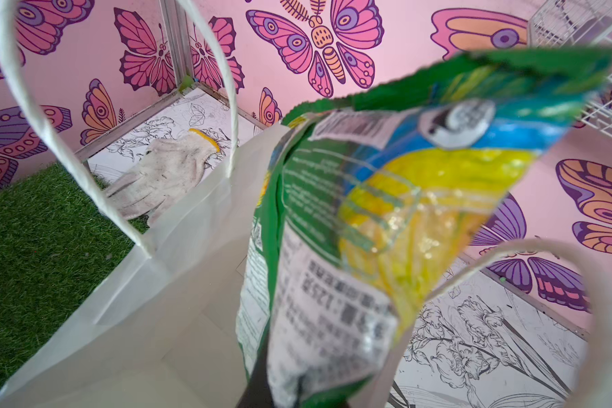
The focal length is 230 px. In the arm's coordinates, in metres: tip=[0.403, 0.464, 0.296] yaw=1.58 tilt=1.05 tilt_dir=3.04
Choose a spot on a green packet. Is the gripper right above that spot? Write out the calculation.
Green packet: at (397, 163)
Spot straight below the gripper: (252, 350)
Gap right in the picture ≈ 0.010 m
Gap up in the picture ≈ 0.024 m
Picture right, in the arm's axes = (cos(yaw), sin(yaw)) = (cos(1.58), sin(1.58)) = (-0.009, 1.000)
Picture up, in the arm's axes = (-sin(yaw), cos(yaw)) = (-1.000, -0.009)
Move = gap right × picture right + gap up × picture up = 0.010 × (-0.009, 1.000) + 0.024 × (-1.000, -0.009) = (-0.024, 0.010) m
Target = tip + move = (0.403, 0.464) + (-0.024, 0.010) = (0.379, 0.474) m
Distance to move = √((-0.024)² + 0.010²) = 0.026 m
Lined up (within 0.02 m)? 0.026 ≥ 0.02, so no
